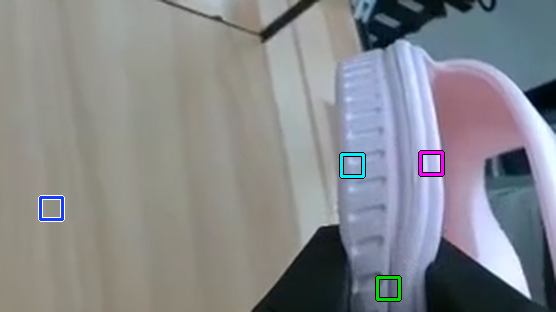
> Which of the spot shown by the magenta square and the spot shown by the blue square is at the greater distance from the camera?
the spot shown by the blue square
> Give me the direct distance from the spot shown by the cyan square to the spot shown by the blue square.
0.220 m
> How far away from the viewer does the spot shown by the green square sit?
0.089 m
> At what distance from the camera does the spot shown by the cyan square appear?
0.100 m
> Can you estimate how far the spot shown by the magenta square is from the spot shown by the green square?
0.022 m
